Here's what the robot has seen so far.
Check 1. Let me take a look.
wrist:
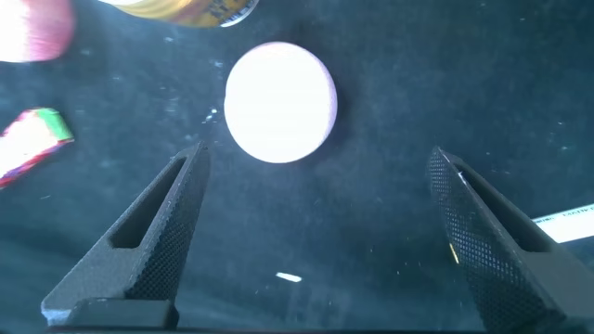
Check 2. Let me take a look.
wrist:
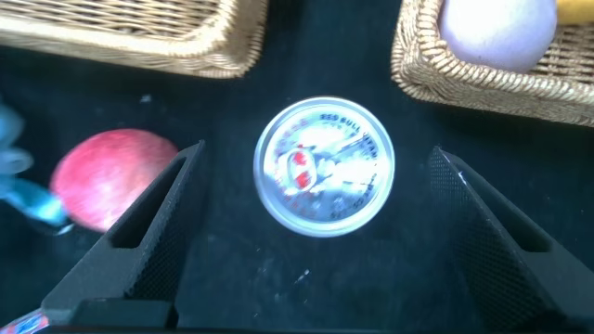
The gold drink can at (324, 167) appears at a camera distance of 13.0 cm.
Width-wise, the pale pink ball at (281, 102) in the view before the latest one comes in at 6.4 cm.
